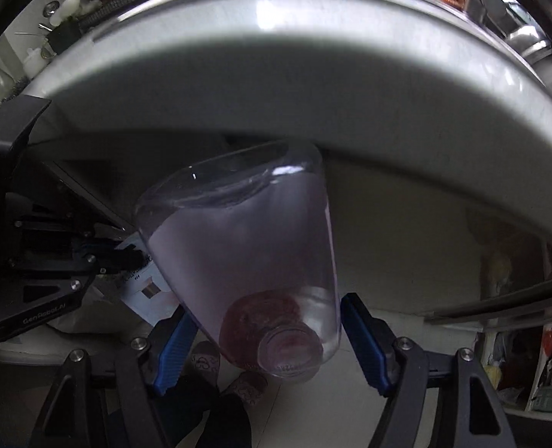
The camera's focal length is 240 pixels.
Of the spot at pixel column 346, row 384 and the spot at pixel column 239, row 352, which has the smaller depth? spot at pixel column 239, row 352
Of the spot at pixel column 151, row 293 and the spot at pixel column 393, row 345, which has the smaller depth? spot at pixel column 393, row 345
Of the spot at pixel column 267, row 303 and the spot at pixel column 273, row 387, which has the smaller depth? spot at pixel column 267, row 303
Along the viewing direction, how far away is the spot at pixel column 227, row 304 in centimetres? Just the number. 8.9
